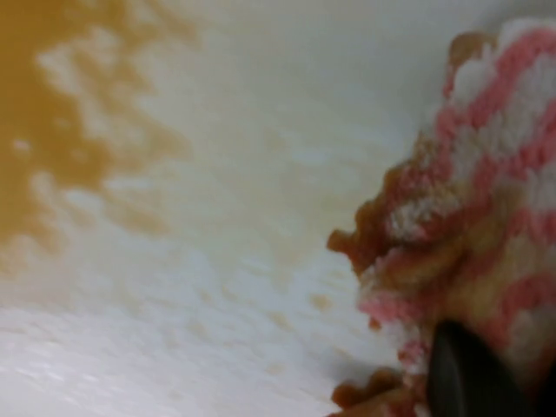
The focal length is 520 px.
In three-dimensional space, how far apart are pixel column 248, row 193 and pixel column 439, row 350?
=> Approx. 7.2 centimeters.
depth of pixel column 439, row 350
=> Approx. 11.0 centimeters.
How much further from the camera does pixel column 248, row 193 appear to be than pixel column 445, row 371?
=> Approx. 5.3 centimeters.
Judging from the image, how far is pixel column 518, row 372 from pixel column 445, row 371?
=> Approx. 1.3 centimeters.
how far away is pixel column 523, row 318 from the camera in this shot
=> Approx. 9.7 centimeters.
Give me the direct distance from pixel column 523, row 318 to pixel column 536, row 363.
=> Approx. 0.8 centimeters.
I want to know how far pixel column 453, row 400 is from the camera.
=> Approx. 9.6 centimeters.
Find the distance between pixel column 536, row 363 and the camera.
=> Approx. 9.5 centimeters.
